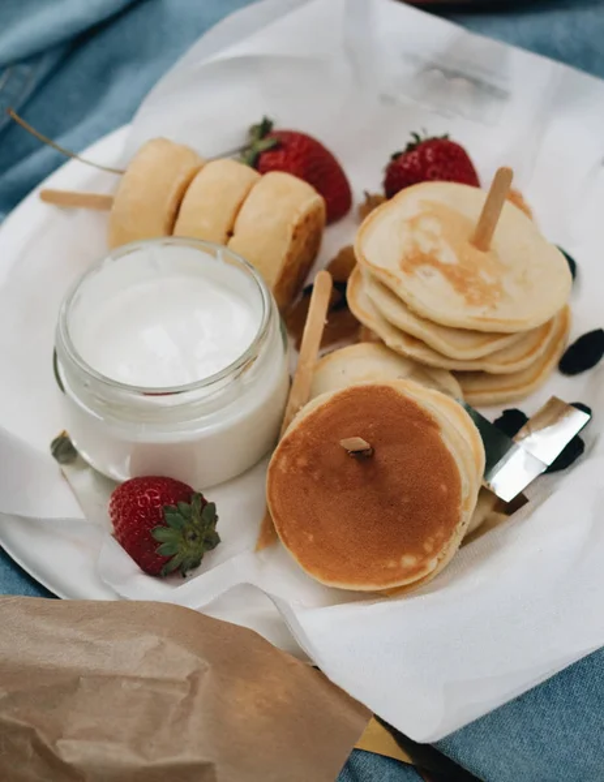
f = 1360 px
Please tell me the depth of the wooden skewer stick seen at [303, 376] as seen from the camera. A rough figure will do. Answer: 42 centimeters
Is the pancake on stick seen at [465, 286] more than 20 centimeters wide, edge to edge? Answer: nope
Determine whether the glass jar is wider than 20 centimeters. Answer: nope
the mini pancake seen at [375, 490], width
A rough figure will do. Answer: 6 centimeters
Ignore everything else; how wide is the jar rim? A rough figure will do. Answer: 6 centimeters
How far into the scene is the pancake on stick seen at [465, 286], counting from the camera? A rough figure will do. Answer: 42 centimeters
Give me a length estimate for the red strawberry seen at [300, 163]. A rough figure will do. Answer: 4 centimeters
